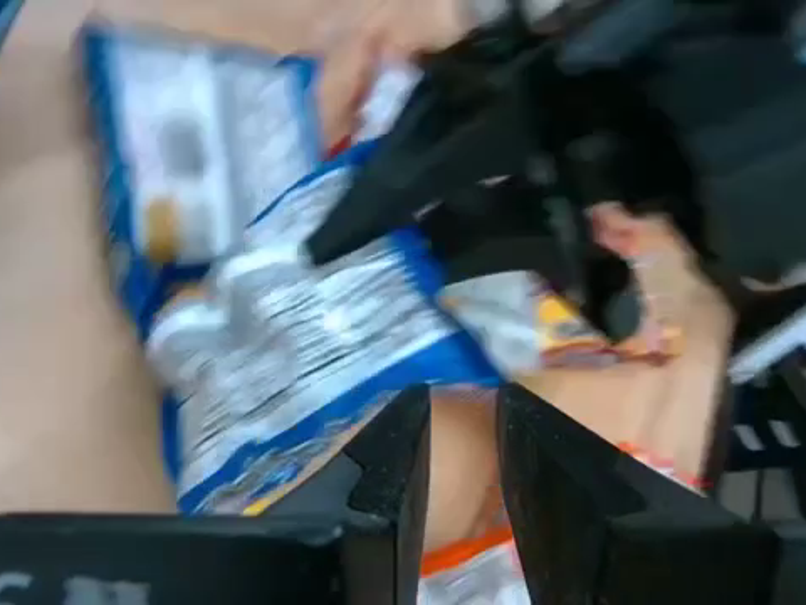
[INFO] the blue-edged packet at pixel [282, 352] left or right of hand: left
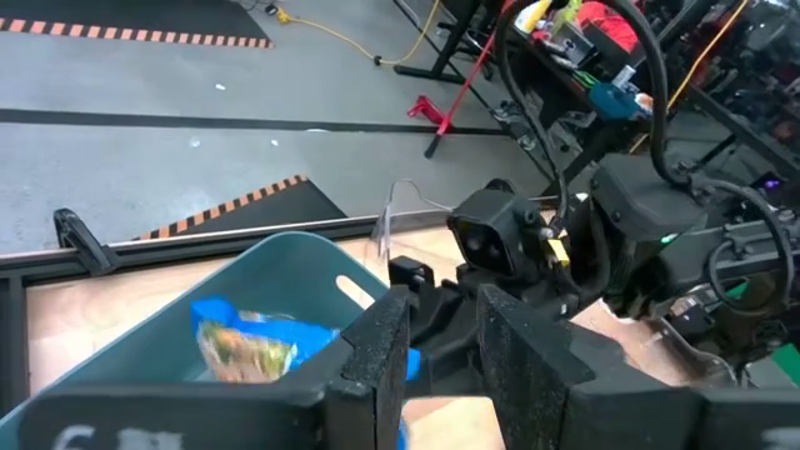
[INFO] the teal bin at pixel [276, 280] left or right of hand: left
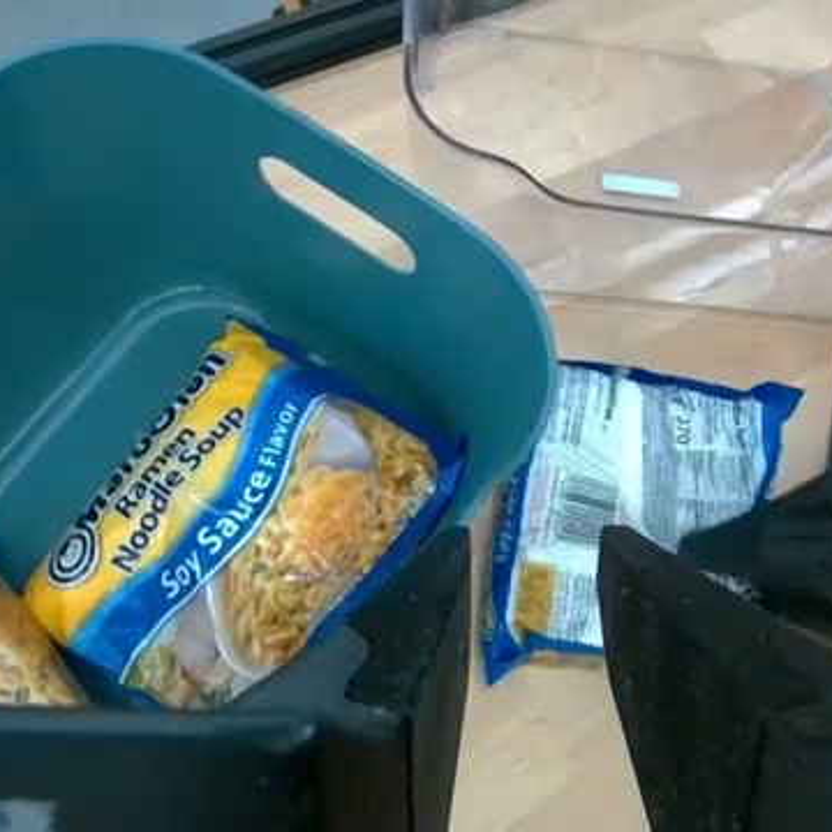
[INFO] the packet at pixel [278, 493] left or right of hand: left
